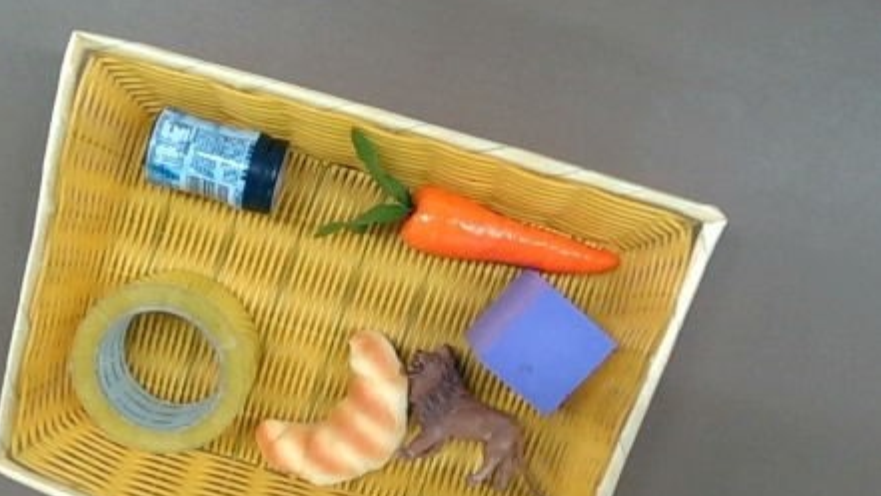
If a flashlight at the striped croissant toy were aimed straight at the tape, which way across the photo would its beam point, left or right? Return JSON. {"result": "left"}
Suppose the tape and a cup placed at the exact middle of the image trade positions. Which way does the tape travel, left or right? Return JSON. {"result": "right"}
